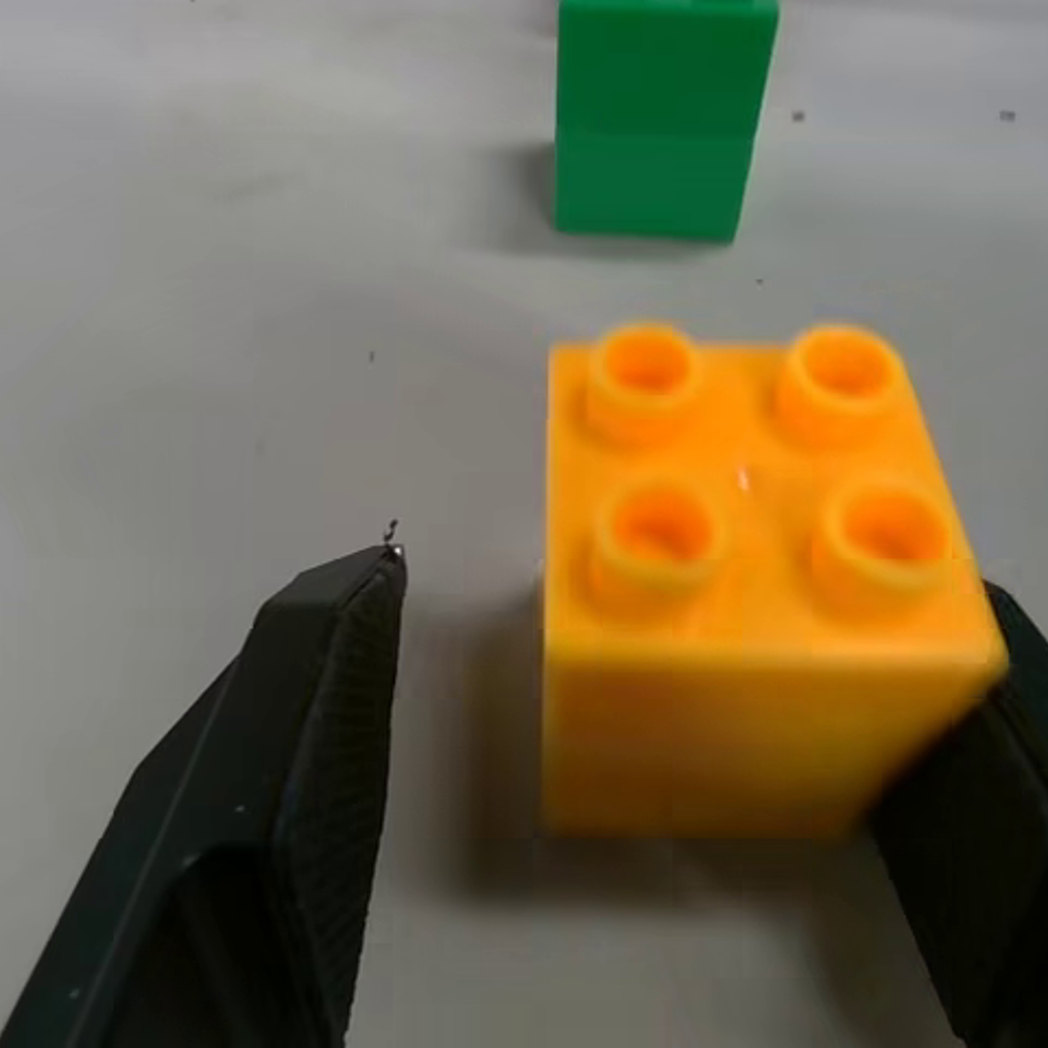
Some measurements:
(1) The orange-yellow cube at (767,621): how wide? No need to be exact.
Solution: That'd be about 3 cm.
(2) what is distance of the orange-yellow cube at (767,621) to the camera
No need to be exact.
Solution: Around 6 cm.
